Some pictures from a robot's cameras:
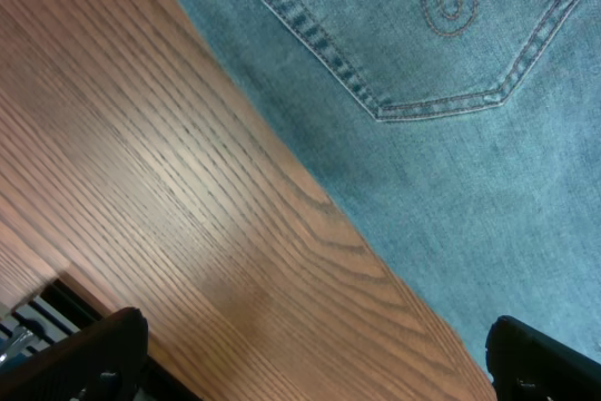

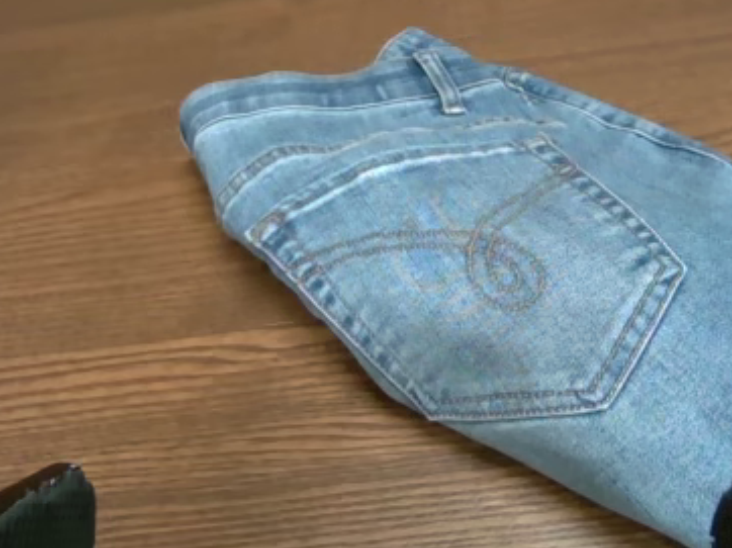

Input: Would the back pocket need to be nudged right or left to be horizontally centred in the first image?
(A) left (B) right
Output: (A)
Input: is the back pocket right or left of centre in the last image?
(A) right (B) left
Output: (A)
